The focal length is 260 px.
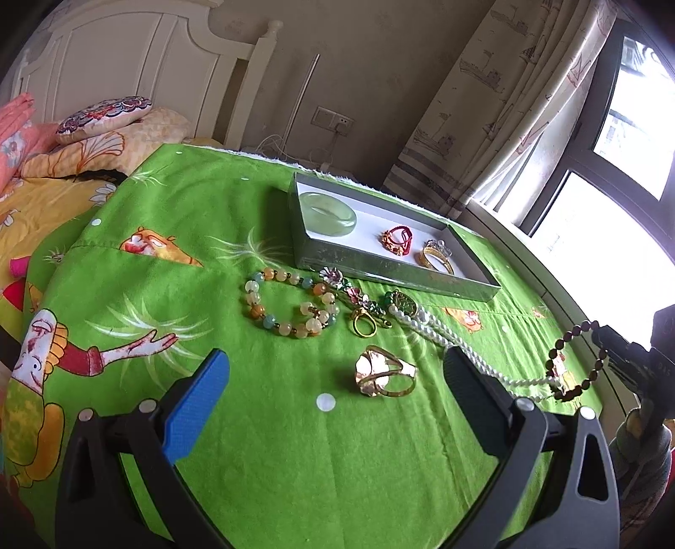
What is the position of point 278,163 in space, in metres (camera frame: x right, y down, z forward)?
(-0.102, -0.203, 0.422)

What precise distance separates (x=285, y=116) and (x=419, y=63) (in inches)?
25.51

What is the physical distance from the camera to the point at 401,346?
20.1cm

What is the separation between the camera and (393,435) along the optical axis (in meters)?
0.138

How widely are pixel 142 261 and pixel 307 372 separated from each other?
14.4cm

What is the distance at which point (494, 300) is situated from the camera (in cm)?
35.0

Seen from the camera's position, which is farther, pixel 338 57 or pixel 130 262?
pixel 338 57

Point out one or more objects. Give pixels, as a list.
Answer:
- yellow floral pillow (127, 144)

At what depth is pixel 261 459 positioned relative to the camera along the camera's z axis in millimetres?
102

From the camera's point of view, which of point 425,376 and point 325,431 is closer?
point 325,431

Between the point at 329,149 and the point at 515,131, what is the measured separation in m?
0.769

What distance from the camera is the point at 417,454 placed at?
0.131 meters

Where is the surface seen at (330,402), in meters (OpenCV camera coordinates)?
(-0.003, 0.074, 0.143)

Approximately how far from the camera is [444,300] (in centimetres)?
28.6

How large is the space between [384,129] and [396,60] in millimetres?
347

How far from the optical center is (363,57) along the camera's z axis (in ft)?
2.558

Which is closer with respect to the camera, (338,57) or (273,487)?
(273,487)

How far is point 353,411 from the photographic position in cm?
14.3
